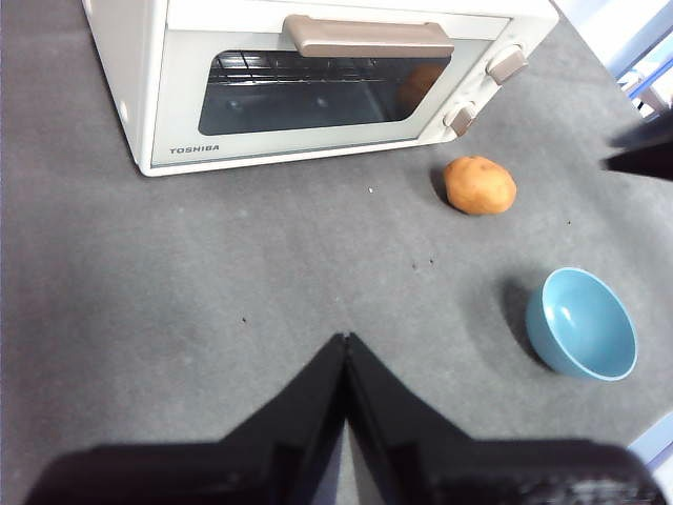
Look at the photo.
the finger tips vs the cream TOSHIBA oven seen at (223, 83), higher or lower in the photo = lower
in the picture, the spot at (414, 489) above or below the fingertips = below
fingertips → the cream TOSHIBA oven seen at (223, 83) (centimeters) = 27.5
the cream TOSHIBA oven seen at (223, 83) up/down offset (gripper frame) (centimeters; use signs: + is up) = 6.5
